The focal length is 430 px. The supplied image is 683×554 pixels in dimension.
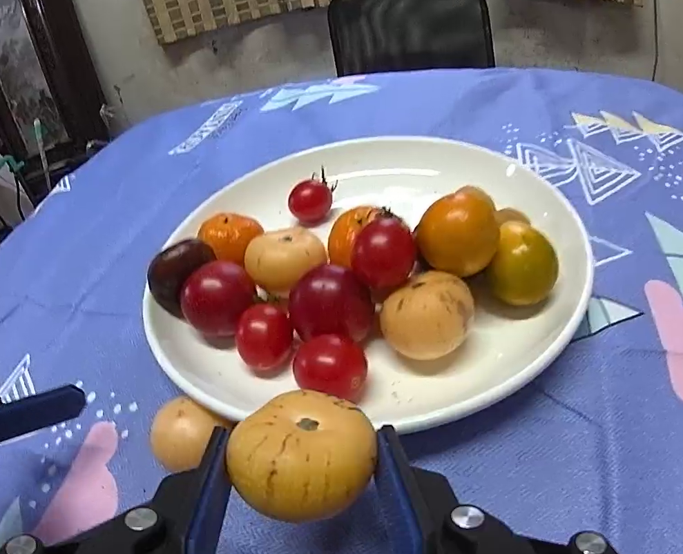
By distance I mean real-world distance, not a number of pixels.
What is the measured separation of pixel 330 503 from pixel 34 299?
13.89 inches

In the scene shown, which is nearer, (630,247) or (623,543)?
(623,543)

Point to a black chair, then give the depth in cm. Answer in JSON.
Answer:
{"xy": [409, 29], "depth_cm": 98.2}

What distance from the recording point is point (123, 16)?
47.93 inches

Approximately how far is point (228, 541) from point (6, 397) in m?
0.216

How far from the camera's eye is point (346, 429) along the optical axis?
4.24 inches

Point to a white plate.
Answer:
[507, 359]

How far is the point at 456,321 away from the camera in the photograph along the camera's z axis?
0.171 m

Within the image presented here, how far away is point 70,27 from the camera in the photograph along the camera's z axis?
3.806 feet

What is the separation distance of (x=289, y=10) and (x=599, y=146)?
1069mm

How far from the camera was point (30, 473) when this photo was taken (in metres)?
0.181

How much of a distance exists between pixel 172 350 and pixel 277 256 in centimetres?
7.2

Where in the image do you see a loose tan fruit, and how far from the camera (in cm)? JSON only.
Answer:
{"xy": [182, 434], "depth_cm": 16.1}

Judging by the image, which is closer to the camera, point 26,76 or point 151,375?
point 151,375

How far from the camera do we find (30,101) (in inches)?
50.78

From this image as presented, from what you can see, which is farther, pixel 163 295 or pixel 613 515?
pixel 163 295

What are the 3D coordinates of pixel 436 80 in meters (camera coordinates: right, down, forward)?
(0.131, -0.268, 0.522)

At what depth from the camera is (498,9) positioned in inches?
41.41

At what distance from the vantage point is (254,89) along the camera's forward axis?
1375mm

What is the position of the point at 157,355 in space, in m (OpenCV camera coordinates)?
(-0.088, 0.036, 0.187)
